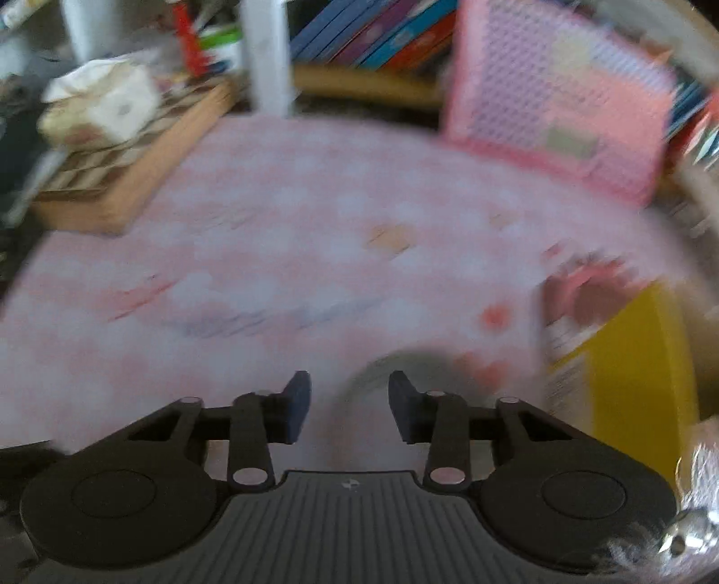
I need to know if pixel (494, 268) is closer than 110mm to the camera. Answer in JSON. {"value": false}
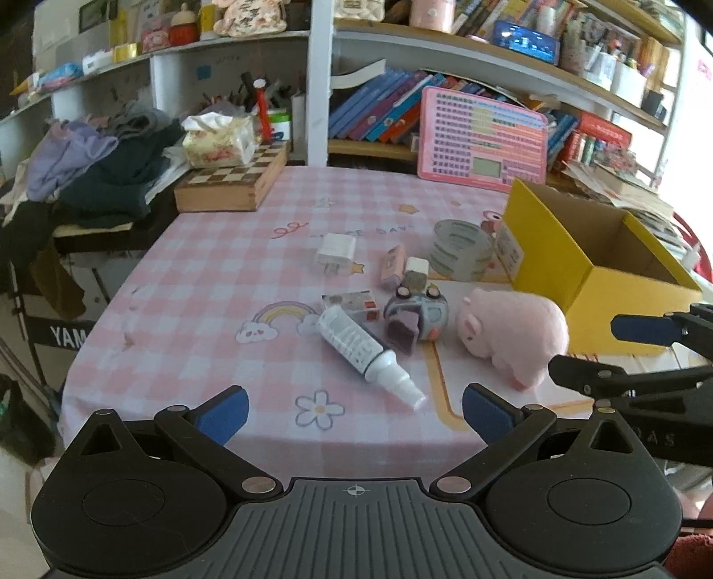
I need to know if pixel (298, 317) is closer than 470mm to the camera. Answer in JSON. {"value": true}
